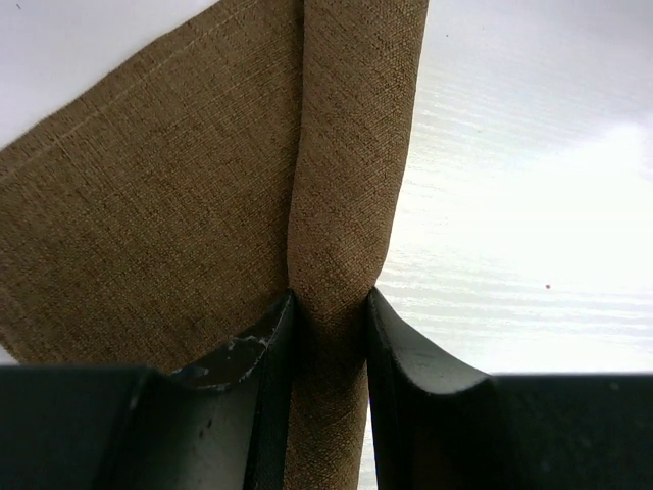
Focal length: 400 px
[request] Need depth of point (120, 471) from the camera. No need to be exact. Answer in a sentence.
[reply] Measured from the camera, point (120, 471) is 33 millimeters away.
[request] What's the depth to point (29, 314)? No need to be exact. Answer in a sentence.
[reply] Seen from the camera, point (29, 314) lies at a depth of 133 millimeters.
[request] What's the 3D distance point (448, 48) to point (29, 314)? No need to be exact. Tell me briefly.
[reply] Straight-line distance, point (448, 48) to point (29, 314): 188 millimeters.
